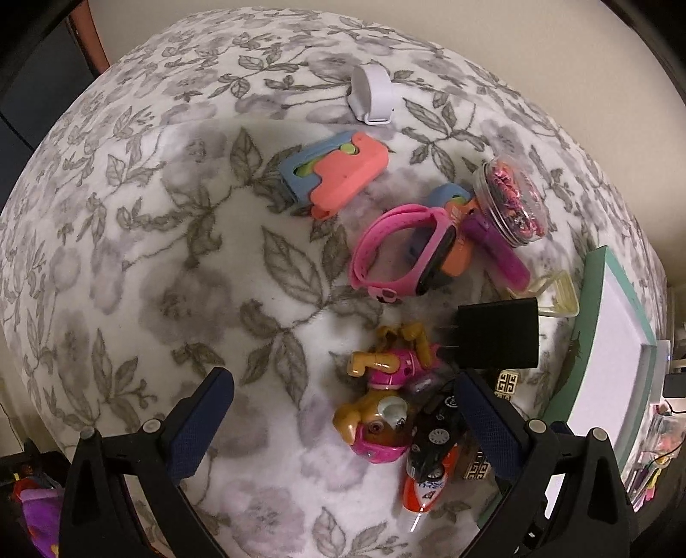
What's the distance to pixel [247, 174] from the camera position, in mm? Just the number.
168
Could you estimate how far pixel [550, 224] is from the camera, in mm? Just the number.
190
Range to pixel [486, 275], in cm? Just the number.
17.1
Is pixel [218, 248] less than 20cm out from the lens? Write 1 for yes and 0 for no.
1
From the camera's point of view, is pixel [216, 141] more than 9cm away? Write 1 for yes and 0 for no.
1
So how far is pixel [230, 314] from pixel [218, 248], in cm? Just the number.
4.5
